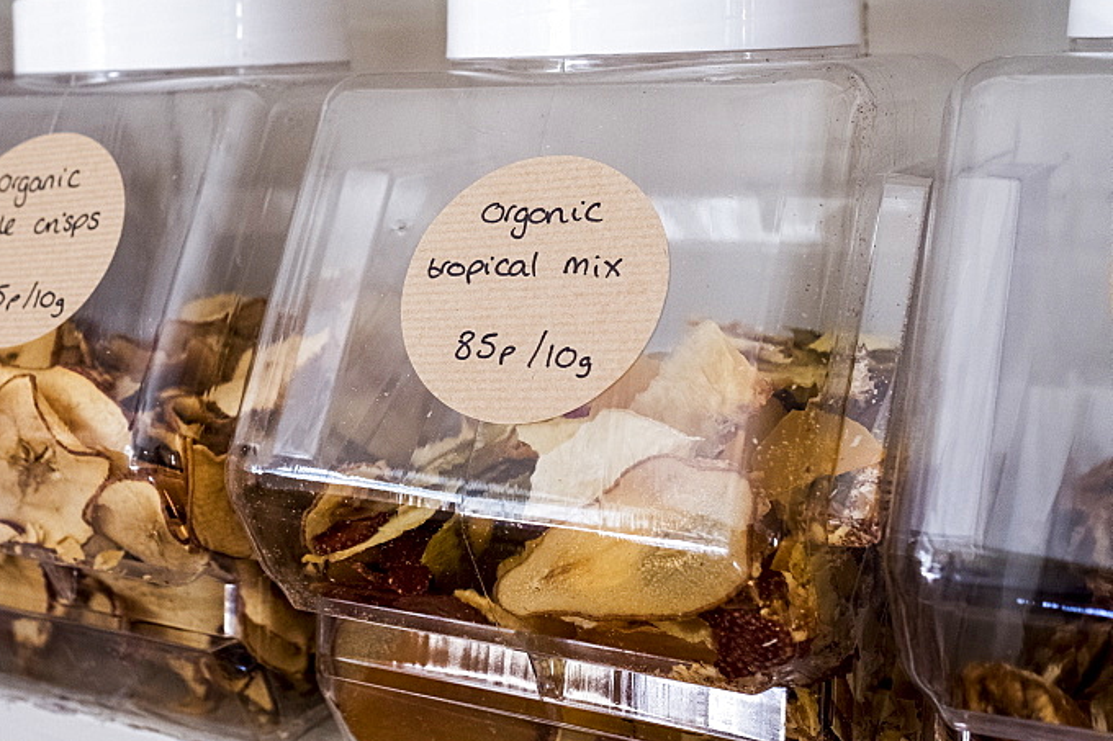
1. Guess how far the dried pear slice at [642, 548] is from the lens. A rough figure will do.
530 mm.
2. Tell me which of the round kraft paper label at [534, 290] and pixel [28, 152] sits nearer to the lens.
The round kraft paper label at [534, 290].
3. How far is the clear plastic jar at [604, 319] to the white plastic lid at [652, 5]? A rough figure will do.
90 mm.
4. How far from the camera would you say the clear plastic jar at [604, 319] is? A rough figure will do.
556 mm.
